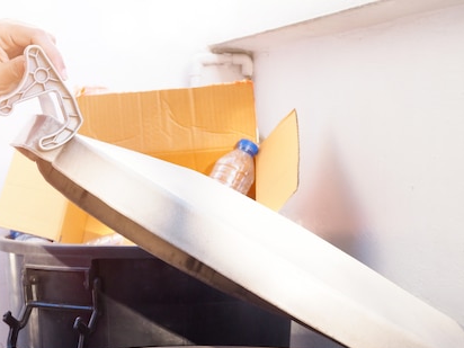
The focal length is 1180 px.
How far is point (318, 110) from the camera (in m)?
1.63
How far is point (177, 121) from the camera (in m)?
1.61
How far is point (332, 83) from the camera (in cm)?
158.2
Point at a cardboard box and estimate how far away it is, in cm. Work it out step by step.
Location: (157, 137)
Edge pixels: (1, 194), (294, 113)
Apparent size = √((294 − 1)² + (194 − 113)²) = 304 px
Actual size ≈ 41.4 cm
Distance = focal length × actual size ÷ apparent size = 1180 × 41.4 ÷ 304 = 160.7 cm
